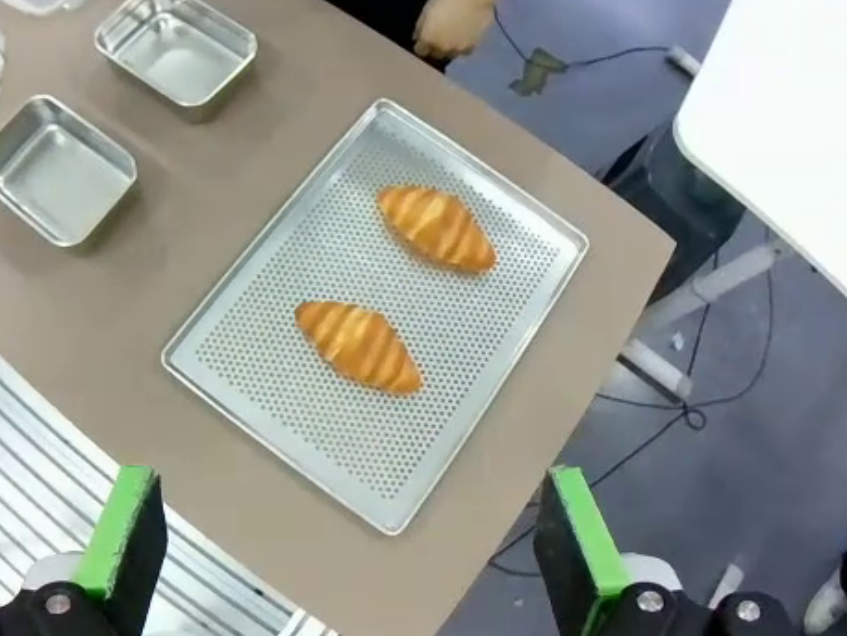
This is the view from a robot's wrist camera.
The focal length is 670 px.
The perforated metal baking tray at x=373, y=447 vs the bread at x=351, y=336: smaller in real life is the bread.
The vertical direction in the picture that takes the perforated metal baking tray at x=373, y=447 to the bread is up.
